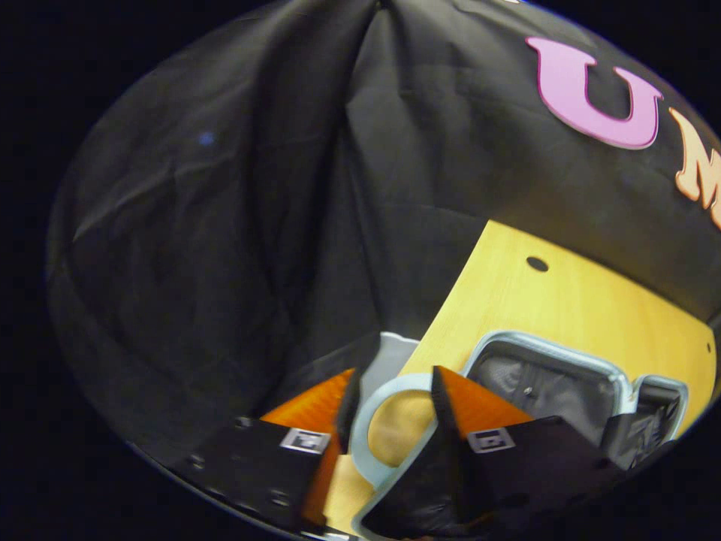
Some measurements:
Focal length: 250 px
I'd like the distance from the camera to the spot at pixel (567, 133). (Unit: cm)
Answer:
26.2 centimeters from the camera.
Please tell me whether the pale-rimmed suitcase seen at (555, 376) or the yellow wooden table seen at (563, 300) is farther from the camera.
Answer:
That's the yellow wooden table.
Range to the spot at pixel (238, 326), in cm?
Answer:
Roughly 44.7 centimeters from the viewpoint.
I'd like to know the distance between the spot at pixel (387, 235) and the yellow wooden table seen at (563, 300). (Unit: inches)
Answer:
They're about 20.2 inches apart.
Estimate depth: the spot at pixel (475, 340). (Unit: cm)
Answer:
Roughly 27.0 centimeters.
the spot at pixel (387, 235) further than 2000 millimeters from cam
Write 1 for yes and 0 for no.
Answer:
0
